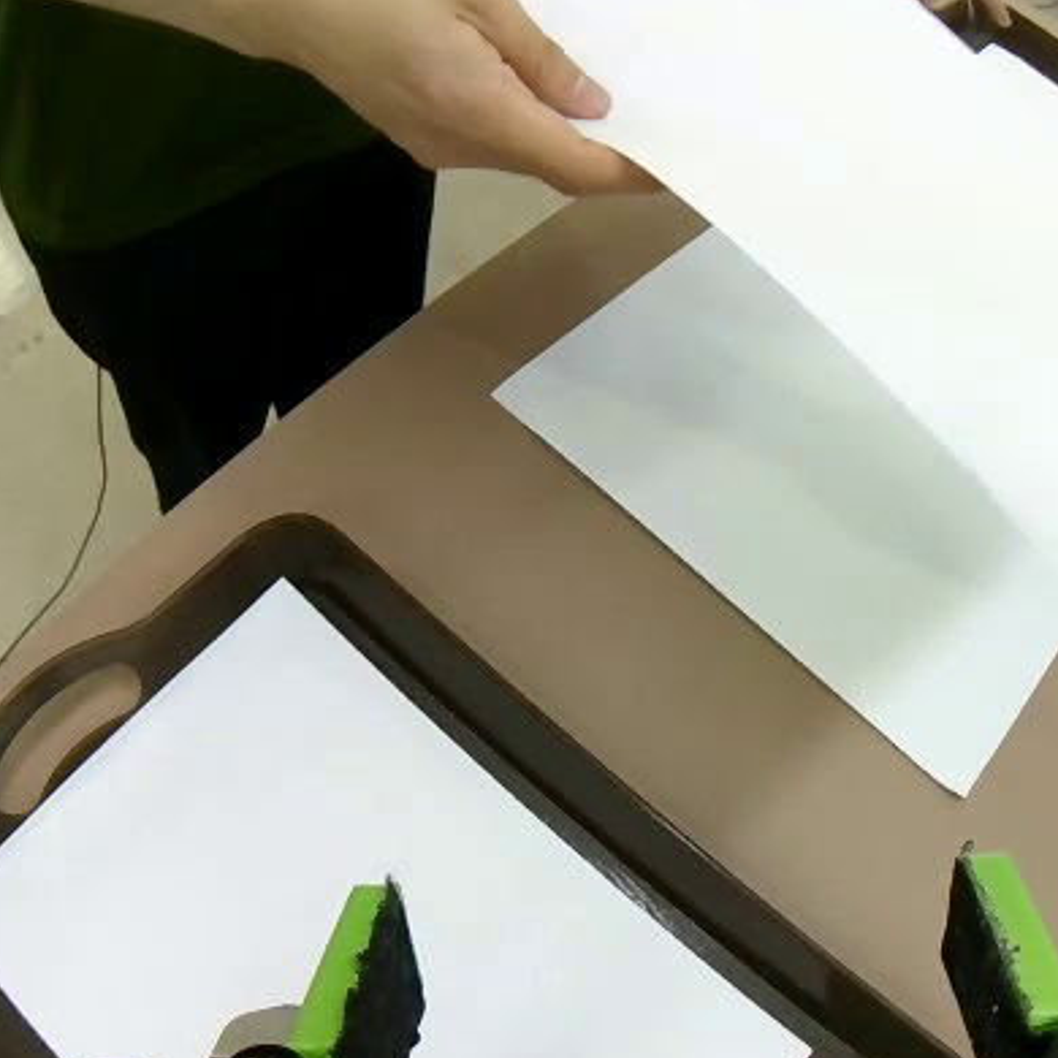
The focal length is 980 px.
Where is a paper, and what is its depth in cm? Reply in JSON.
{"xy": [703, 400], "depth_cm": 49.1}
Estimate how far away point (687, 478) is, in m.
0.47
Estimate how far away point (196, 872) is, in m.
0.35
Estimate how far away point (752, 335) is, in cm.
51.6
